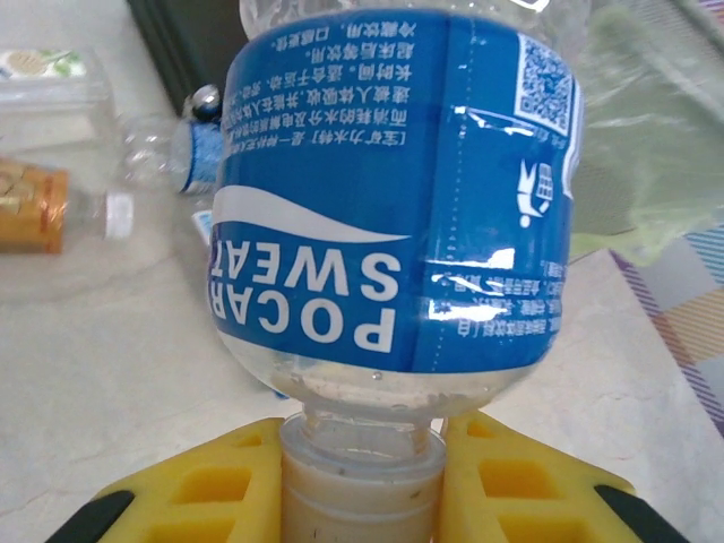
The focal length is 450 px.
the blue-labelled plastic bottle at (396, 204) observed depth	57 mm
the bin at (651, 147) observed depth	209 mm
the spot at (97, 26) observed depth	425 mm
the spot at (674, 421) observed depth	555 mm
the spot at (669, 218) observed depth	254 mm
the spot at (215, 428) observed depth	297 mm
